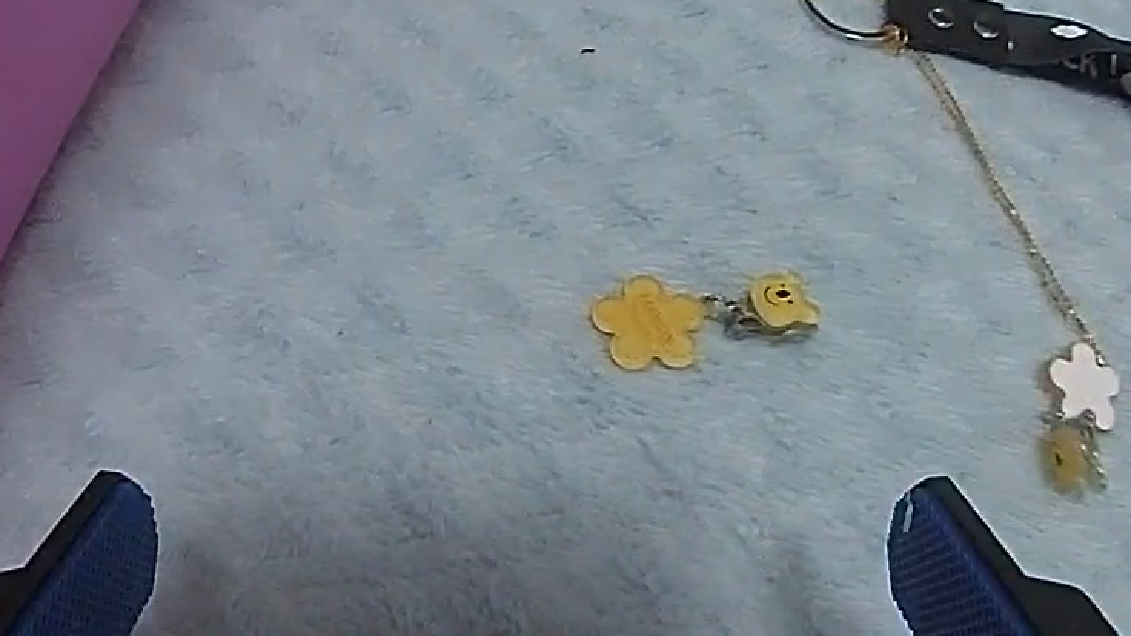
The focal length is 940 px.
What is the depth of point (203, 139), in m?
0.19
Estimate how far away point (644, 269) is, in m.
0.18
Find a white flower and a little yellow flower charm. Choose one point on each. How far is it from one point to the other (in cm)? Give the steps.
White flower: pixel (1082, 383), depth ≈ 16.9 cm
Little yellow flower charm: pixel (647, 327), depth ≈ 17.3 cm
Offset across the image ≈ 9.4 cm
Depth offset = 17.3 - 16.9 = 0.4 cm
Total distance = √(offset across the image² + depth offset²) = √(9.4² + 0.4²) = 9.4 cm
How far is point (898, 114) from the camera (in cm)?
21.0
